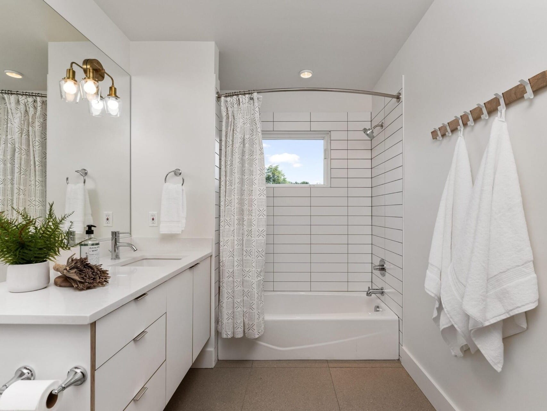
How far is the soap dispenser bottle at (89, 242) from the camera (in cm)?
140.6
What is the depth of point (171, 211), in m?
2.064
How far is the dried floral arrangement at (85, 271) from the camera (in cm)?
110.2
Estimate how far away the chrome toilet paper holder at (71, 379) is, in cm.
83.1
